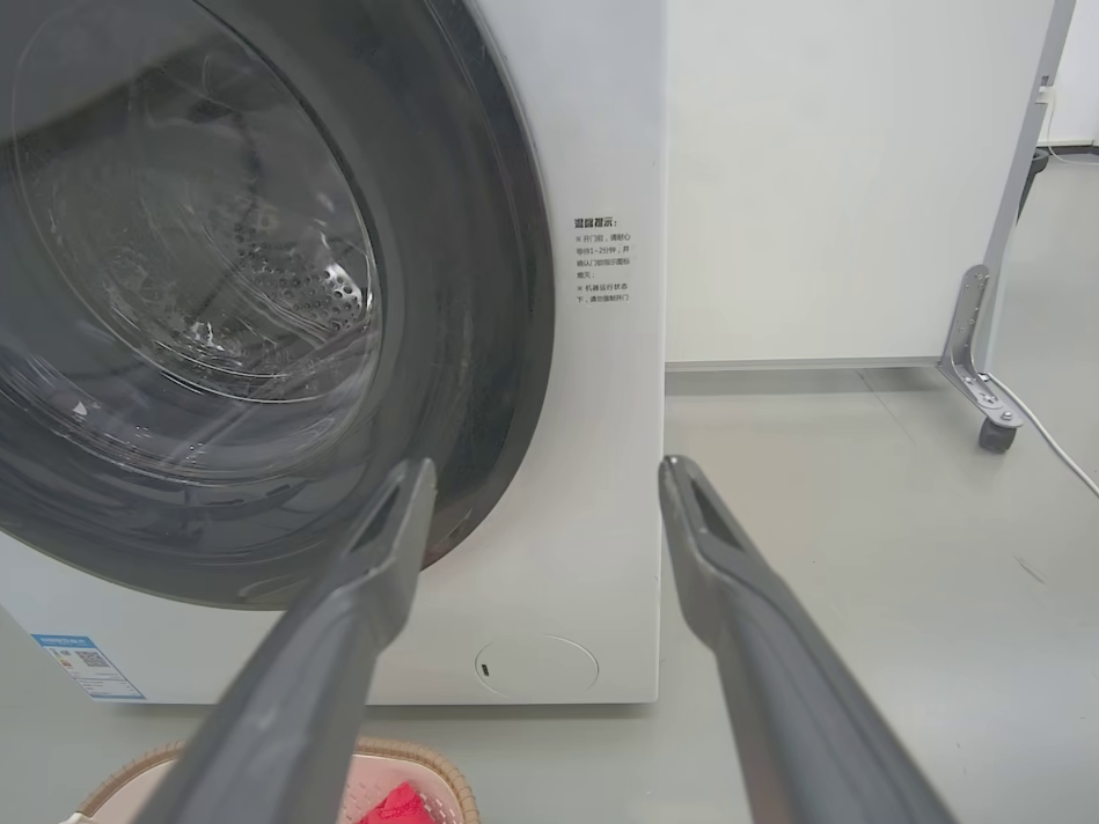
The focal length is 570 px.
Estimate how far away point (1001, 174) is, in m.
0.77
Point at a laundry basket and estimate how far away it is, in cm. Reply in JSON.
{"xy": [388, 762], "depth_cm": 37.7}
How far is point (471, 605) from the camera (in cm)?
43.2
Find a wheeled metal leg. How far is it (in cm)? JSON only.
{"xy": [1001, 412], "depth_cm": 80.7}
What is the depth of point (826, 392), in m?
0.97
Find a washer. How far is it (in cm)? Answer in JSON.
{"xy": [244, 241], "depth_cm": 34.9}
